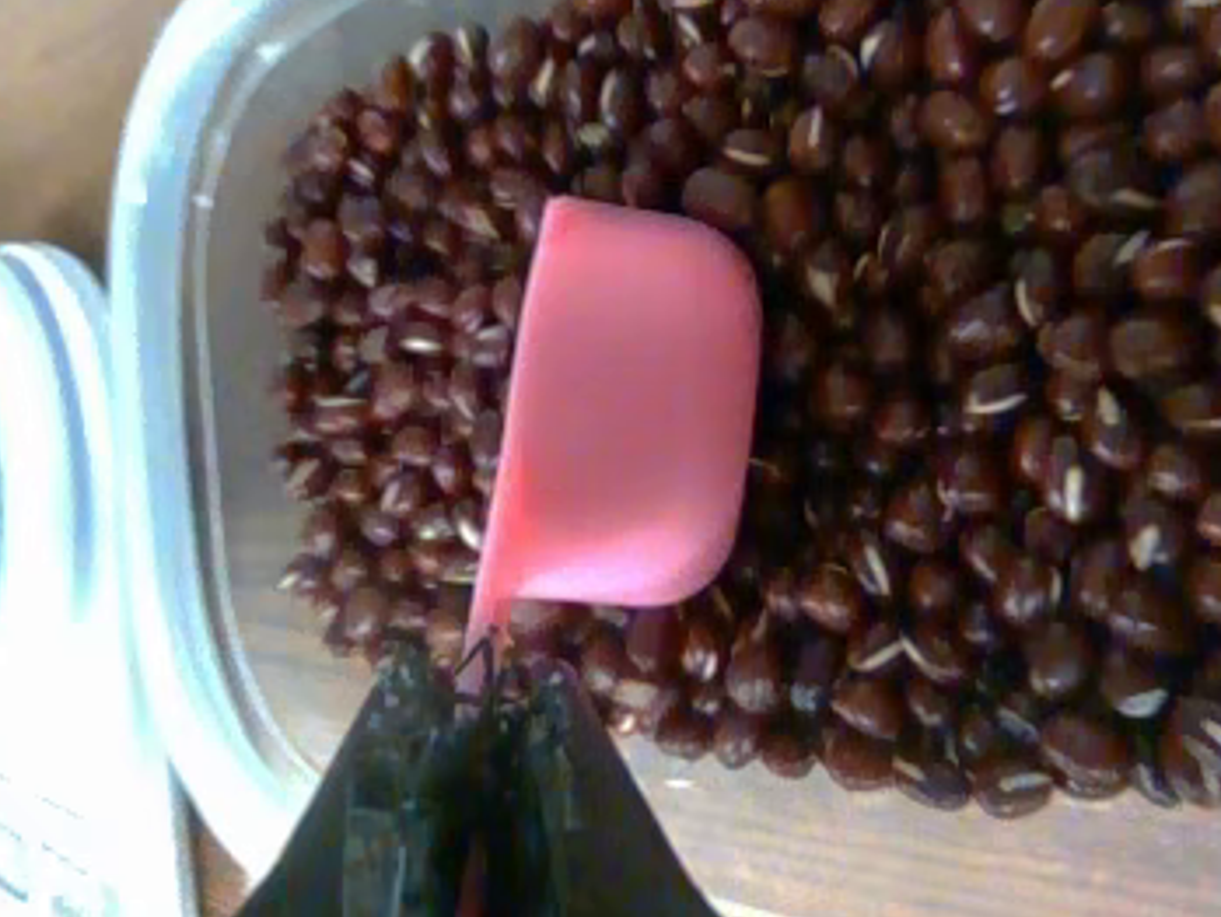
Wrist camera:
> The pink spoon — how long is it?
4.0 centimetres.
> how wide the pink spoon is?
2.6 centimetres.
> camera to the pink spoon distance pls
11.3 centimetres.
